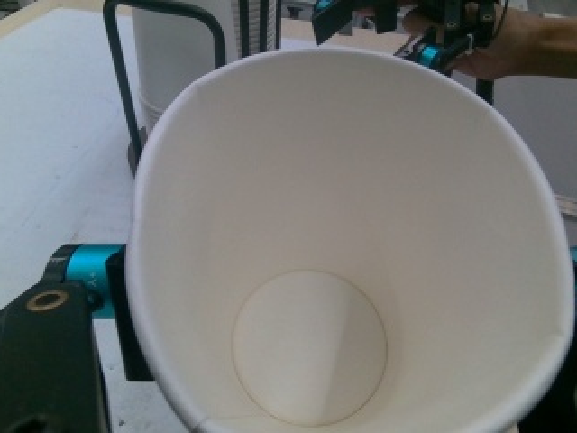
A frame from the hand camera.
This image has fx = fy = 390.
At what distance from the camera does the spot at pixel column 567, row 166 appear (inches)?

~51.9 inches

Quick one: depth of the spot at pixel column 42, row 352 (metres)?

~0.058 metres

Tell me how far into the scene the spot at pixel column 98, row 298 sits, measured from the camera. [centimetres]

~8.3 centimetres

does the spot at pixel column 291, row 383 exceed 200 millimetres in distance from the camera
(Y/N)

N

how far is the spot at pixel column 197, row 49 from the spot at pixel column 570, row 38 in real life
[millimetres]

~303 millimetres

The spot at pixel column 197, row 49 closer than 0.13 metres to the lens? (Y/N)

N

